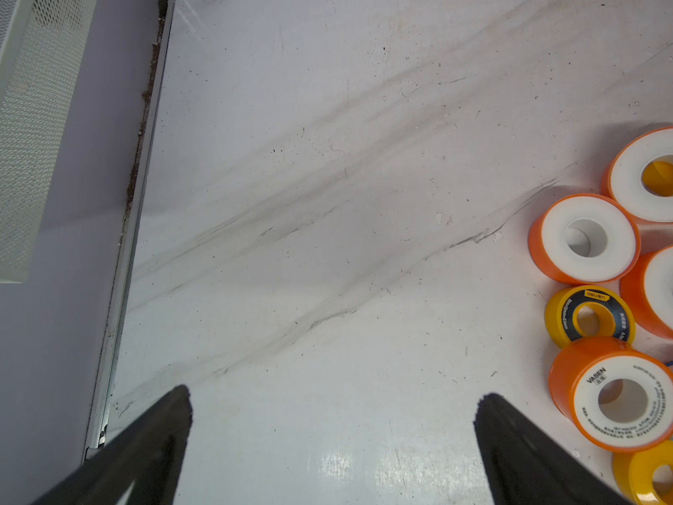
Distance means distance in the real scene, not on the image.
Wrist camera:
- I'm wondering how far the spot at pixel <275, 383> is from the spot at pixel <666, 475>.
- 0.316 m
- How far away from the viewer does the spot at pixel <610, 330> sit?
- 0.221 m
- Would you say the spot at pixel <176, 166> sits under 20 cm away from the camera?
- no
